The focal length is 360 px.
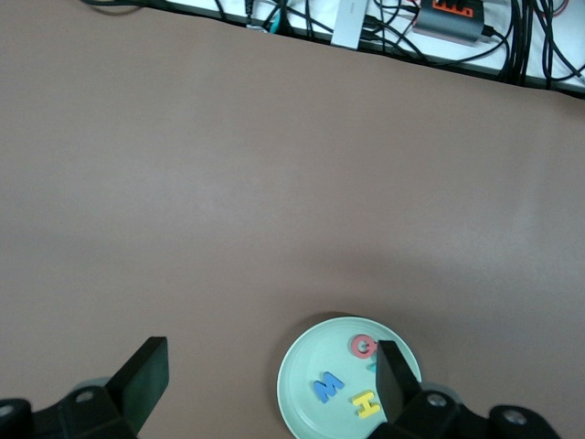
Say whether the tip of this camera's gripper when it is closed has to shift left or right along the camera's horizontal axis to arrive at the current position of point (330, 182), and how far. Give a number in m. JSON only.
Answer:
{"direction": "right", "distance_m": 0.061}

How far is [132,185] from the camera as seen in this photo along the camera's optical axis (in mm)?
511

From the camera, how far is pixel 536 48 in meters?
0.515

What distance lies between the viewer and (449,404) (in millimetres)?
102

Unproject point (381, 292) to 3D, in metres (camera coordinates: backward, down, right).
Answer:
(-0.512, 0.099, 0.125)

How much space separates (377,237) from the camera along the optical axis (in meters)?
0.512

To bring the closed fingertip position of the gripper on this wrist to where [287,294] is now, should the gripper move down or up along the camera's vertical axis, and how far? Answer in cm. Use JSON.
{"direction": "down", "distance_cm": 3.9}

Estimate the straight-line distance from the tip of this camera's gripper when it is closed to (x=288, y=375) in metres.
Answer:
0.366

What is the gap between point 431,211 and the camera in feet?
1.682

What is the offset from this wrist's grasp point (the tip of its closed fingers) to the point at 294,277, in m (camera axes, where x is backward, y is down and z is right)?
(-0.347, 0.016, 0.009)

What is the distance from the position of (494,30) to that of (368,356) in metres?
0.497

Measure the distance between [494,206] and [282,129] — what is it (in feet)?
1.077

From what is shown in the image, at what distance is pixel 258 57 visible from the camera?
0.514 metres

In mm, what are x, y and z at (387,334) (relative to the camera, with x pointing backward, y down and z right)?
(-493, 155, 128)

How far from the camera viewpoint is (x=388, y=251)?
0.512 meters

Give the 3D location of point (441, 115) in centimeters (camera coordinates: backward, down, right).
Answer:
(-51.4, -15.7, 21.4)

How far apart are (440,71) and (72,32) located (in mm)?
540

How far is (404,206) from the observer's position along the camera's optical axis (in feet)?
1.682

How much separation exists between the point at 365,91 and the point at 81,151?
0.421 metres

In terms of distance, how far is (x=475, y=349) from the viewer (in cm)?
51.1

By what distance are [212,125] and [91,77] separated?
19.1cm

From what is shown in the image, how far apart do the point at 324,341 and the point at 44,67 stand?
1.868 feet
